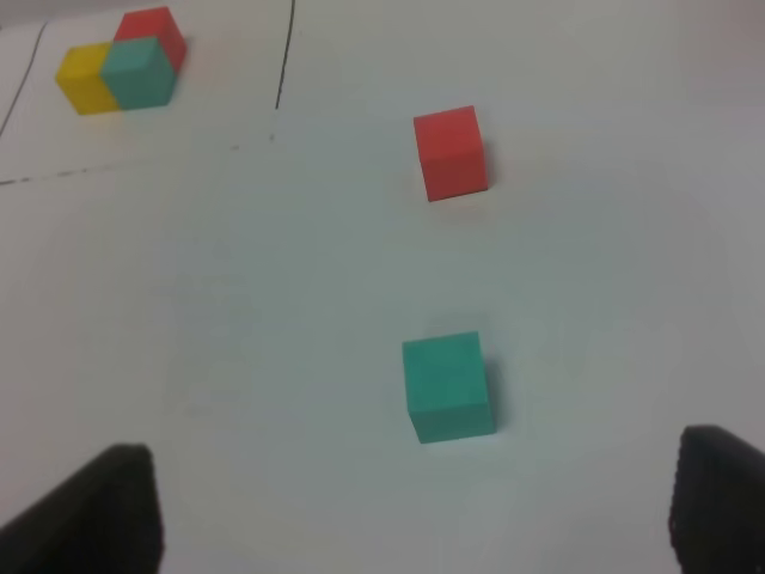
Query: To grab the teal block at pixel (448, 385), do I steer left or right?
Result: right
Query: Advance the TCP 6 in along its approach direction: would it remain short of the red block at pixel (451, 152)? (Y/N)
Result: Y
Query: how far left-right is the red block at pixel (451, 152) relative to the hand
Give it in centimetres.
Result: 4.1 to the right
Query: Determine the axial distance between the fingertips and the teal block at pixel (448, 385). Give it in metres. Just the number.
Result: 0.206
